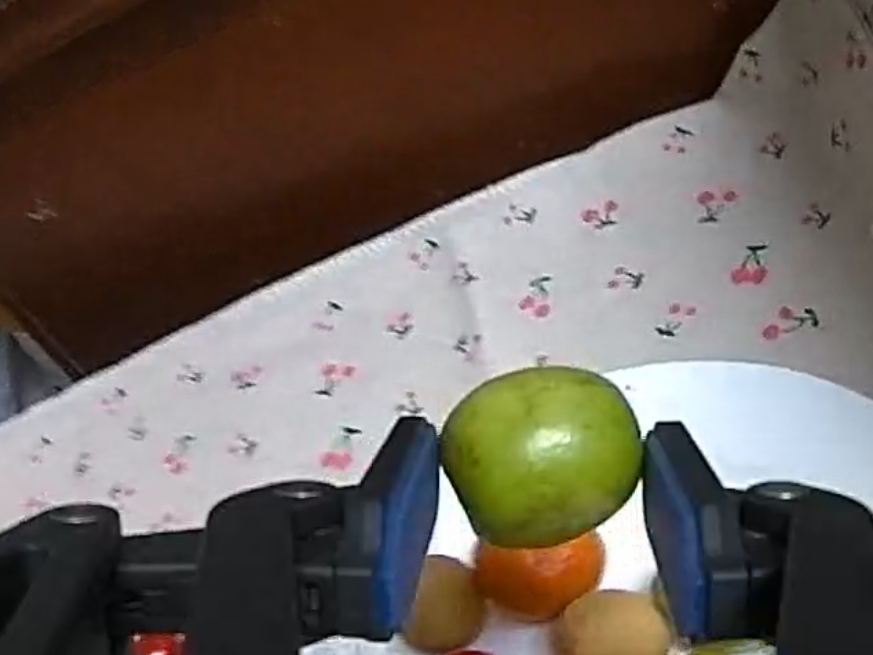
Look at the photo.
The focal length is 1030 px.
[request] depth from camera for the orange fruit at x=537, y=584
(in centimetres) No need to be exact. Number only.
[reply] 25
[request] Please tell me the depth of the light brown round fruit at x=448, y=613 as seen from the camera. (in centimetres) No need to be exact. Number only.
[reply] 25
